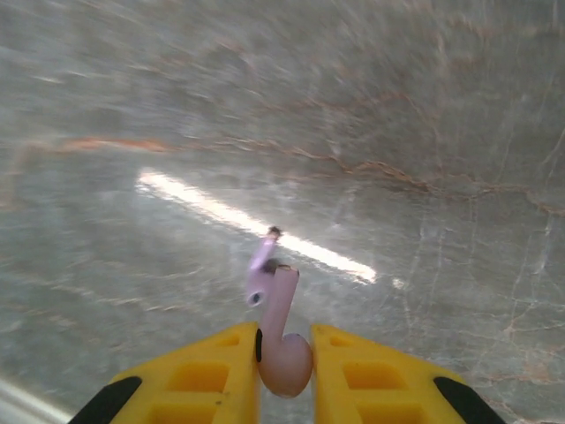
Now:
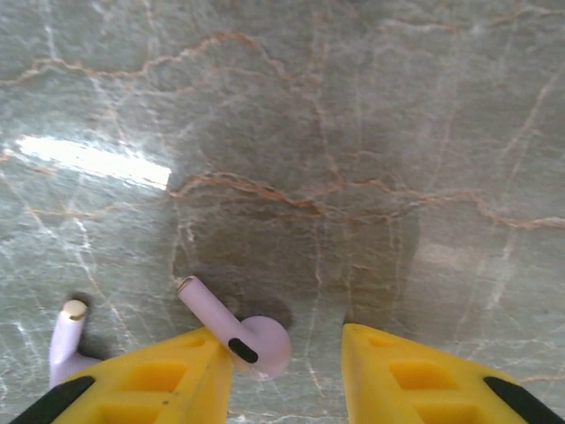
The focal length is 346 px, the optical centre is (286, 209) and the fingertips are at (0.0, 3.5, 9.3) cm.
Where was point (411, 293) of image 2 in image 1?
[481, 253]
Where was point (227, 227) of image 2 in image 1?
[373, 194]
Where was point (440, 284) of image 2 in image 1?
[502, 249]
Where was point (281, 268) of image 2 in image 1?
[399, 224]
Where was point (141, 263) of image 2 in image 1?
[318, 212]
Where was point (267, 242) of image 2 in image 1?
[395, 206]
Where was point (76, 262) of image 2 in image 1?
[283, 207]
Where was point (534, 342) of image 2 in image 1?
out of view
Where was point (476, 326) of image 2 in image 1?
[528, 287]
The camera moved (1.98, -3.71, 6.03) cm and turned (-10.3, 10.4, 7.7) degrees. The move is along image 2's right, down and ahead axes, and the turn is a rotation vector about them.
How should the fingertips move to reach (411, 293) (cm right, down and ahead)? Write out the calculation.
In image 1: (481, 253)
Lens distortion: small
Corrected for the turn = (481, 253) rotated by (10.3, -10.4, -7.7) degrees = (405, 169)
Parallax in y = 169 - 293 = -124 px
Pixels from centre = 169 - 209 = -40 px
Depth = (focal length * move down - pixels from centre * move ahead) / parallax = (346 * (-3.71) - (-40) * 6.03) / (-124) = (-1283.66 - (-241.2)) / (-124) = -1042.46 / (-124) = 8.4 cm
Right of the camera = (x - centre x) * depth / focal length = (411 - 286) * 8.4 / 346 = 3.0 cm
Down from the camera = (y - centre y) * depth / focal length = (293 - 209) * 8.4 / 346 = 2.0 cm
Offset = (right, down, depth) - fingertips = (3.0, 2.0, 8.4) - (0.0, 3.5, 9.3) = (3.0, -1.5, -0.9) cm
Would the fingertips close on that exact spot? maybe
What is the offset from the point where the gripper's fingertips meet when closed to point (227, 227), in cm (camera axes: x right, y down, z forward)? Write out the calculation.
In image 1: (373, 194)
Lens distortion: small
Corrected for the turn = (373, 194) rotated by (10.3, -10.4, -7.7) degrees = (303, 124)
Parallax in y = 124 - 227 = -103 px
Pixels from centre = 124 - 209 = -85 px
Depth = (focal length * move down - pixels from centre * move ahead) / parallax = (346 * (-3.71) - (-85) * 6.03) / (-103) = (-1283.66 - (-512.55)) / (-103) = -771.11 / (-103) = 7.5 cm
Right of the camera = (x - centre x) * depth / focal length = (227 - 286) * 7.5 / 346 = -1.3 cm
Down from the camera = (y - centre y) * depth / focal length = (227 - 209) * 7.5 / 346 = 0.4 cm
Offset = (right, down, depth) - fingertips = (-1.3, 0.4, 7.5) - (0.0, 3.5, 9.3) = (-1.3, -3.1, -1.8) cm
Would the fingertips close on that exact spot? no
